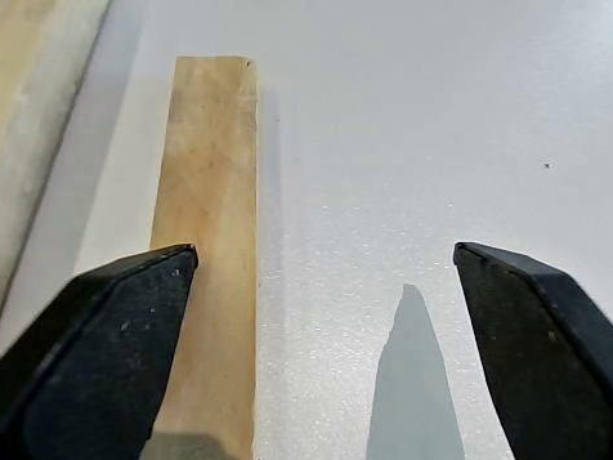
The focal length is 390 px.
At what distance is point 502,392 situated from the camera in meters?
0.075

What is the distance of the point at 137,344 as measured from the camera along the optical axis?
74mm

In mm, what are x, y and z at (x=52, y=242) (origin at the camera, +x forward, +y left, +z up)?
(128, 82, -4)

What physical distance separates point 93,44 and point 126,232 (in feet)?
0.301

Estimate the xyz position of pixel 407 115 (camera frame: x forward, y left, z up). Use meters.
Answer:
(0.153, -0.040, 0.045)

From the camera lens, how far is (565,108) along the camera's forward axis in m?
0.160

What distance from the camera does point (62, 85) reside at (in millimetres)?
148

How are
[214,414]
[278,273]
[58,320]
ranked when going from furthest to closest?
[278,273] > [214,414] > [58,320]

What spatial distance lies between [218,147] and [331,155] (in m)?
0.041

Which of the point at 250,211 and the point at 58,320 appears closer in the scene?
the point at 58,320

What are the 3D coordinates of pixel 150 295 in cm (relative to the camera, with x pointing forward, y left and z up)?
(7.9, 3.1, -1.3)

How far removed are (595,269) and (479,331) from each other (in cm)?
7.3

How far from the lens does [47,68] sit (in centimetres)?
14.0

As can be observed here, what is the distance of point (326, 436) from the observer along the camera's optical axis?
0.105 meters

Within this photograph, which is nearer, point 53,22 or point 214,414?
point 214,414

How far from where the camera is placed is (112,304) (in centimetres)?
6.7

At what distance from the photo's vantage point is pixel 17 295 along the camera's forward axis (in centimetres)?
12.0

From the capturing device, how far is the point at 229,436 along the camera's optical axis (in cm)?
8.9

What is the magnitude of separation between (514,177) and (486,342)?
0.084 metres

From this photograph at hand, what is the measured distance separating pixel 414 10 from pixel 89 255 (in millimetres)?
168

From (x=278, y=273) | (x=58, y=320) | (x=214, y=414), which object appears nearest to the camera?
(x=58, y=320)

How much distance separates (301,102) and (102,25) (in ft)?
0.310

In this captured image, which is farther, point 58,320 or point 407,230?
point 407,230
